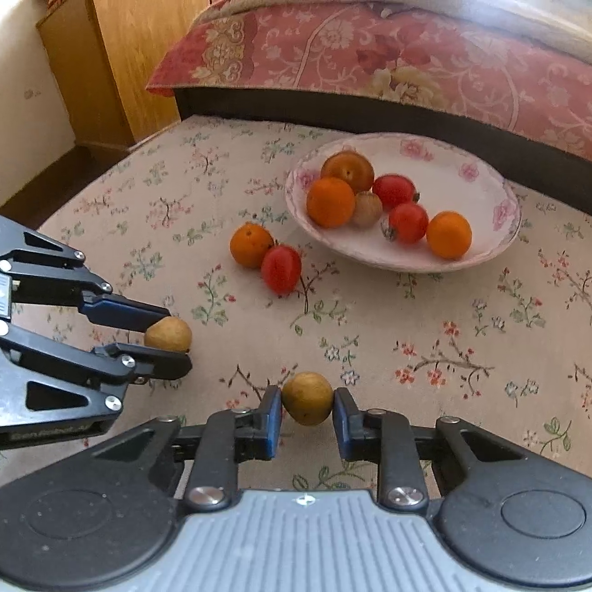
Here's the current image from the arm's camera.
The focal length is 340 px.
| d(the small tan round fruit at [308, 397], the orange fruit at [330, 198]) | 14.2 cm. |
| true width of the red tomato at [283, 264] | 2.7 cm. |
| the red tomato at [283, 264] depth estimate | 21.1 cm. |
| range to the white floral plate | 26.7 cm. |
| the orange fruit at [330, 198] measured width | 3.4 cm. |
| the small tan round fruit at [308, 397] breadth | 2.1 cm. |
